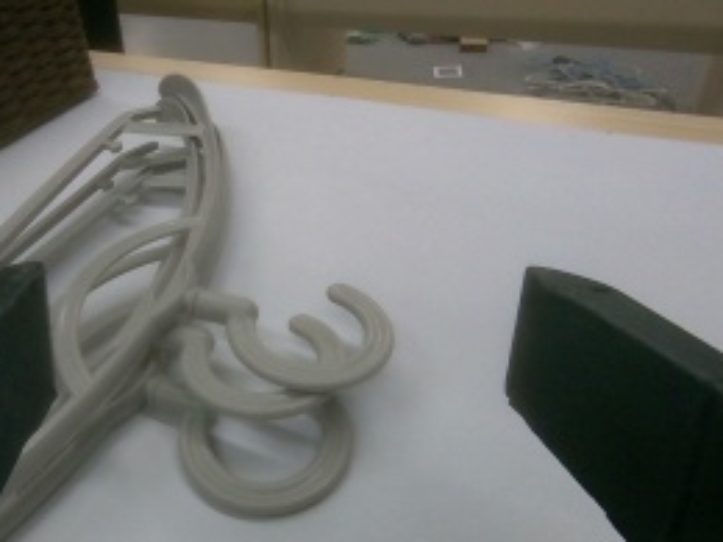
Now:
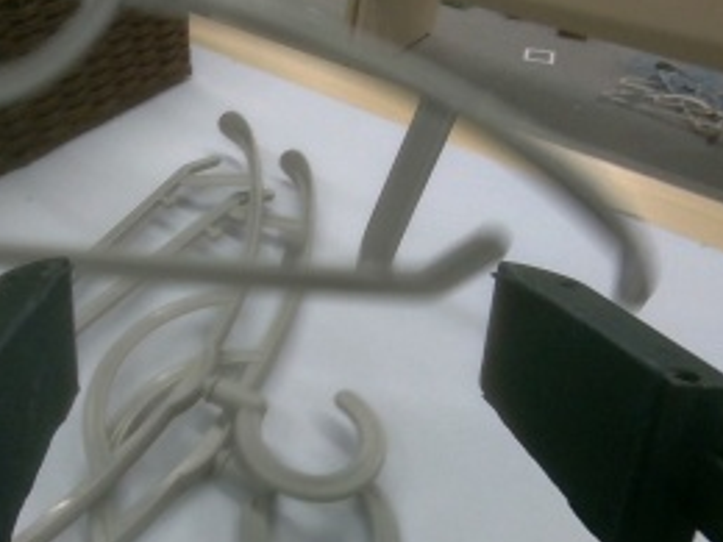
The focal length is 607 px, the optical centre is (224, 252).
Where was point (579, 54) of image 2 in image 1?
[483, 63]
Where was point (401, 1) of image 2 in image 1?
[311, 43]
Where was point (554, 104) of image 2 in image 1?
hidden
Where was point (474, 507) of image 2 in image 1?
[428, 384]
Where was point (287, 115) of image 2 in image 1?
hidden
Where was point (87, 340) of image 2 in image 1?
hidden
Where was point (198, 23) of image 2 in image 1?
[103, 53]
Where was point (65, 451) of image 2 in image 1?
out of view
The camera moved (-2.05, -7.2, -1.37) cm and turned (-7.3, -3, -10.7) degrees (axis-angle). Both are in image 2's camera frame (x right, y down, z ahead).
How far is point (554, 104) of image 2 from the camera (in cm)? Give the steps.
In image 1: hidden, so can't triangulate
Depth ≈ 171.3 cm
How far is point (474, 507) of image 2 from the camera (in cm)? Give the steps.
In image 1: (428, 384)
Lens distortion: small
Corrected for the turn = (428, 384) rotated by (7.3, 3, 10.7) degrees = (438, 345)
Parallax in y = 345 - 507 = -162 px
Pixels from centre = 345 - 252 = 93 px
Depth = (focal length * move down - pixels from centre * move ahead) / parallax = (607 * (-7.2) - 93 * (-1.37)) / (-162) = (-4370.4 - (-127.41)) / (-162) = -4242.99 / (-162) = 26.2 cm
